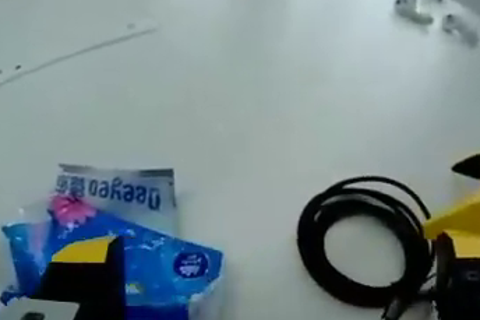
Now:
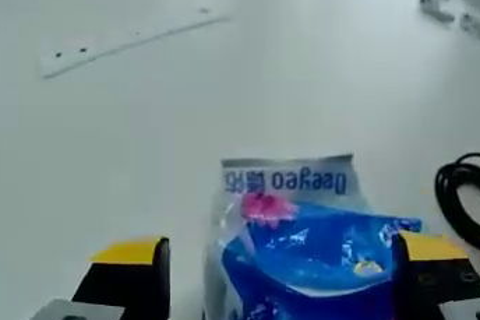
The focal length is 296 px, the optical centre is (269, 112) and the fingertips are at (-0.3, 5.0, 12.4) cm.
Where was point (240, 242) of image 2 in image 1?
[25, 238]
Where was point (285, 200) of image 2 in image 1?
[90, 207]
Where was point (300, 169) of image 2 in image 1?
[113, 179]
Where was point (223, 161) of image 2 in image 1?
[63, 166]
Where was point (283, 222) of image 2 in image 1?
[77, 226]
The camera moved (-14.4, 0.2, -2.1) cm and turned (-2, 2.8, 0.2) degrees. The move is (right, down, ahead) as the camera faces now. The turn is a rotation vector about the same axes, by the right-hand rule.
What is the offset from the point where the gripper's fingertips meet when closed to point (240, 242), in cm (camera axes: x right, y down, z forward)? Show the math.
In image 1: (25, 238)
Lens distortion: too large to triangulate
Estimated depth: about 13.9 cm
Right of the camera: about -1.5 cm
Down from the camera: about 6.5 cm
Offset = (right, down, depth) - fingertips = (-1.5, 6.5, 13.9) - (-0.3, 5.0, 12.4) = (-1.2, 1.5, 1.5) cm
Between the fingers? maybe
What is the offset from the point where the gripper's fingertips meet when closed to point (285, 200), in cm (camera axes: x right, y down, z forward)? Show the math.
In image 1: (90, 207)
Lens distortion: too large to triangulate
Estimated depth: about 19.0 cm
Right of the camera: about 1.0 cm
Down from the camera: about 5.8 cm
Offset = (right, down, depth) - fingertips = (1.0, 5.8, 19.0) - (-0.3, 5.0, 12.4) = (1.3, 0.8, 6.6) cm
Between the fingers? no
